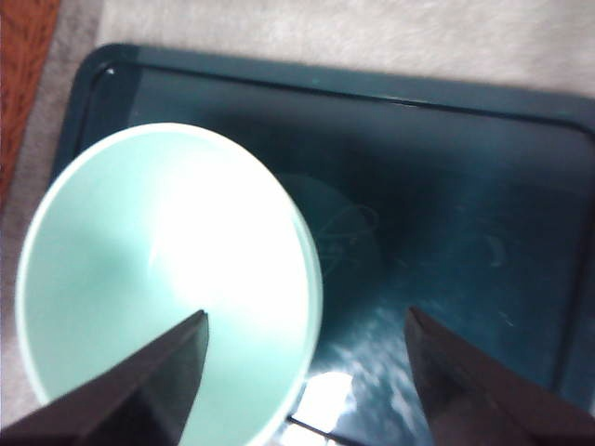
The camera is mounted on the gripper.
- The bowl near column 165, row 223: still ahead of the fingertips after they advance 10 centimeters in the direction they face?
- no
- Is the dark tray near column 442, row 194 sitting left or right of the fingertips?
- Right.
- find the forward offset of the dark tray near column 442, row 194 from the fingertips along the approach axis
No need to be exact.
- Approximately 6 centimeters.
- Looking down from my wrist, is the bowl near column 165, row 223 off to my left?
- yes
